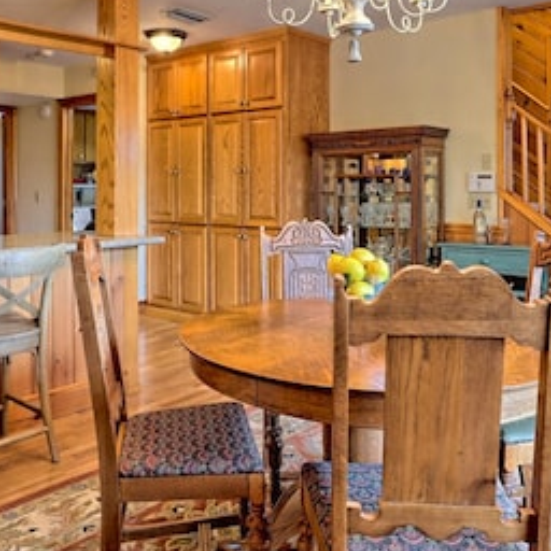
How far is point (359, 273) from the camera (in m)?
2.246
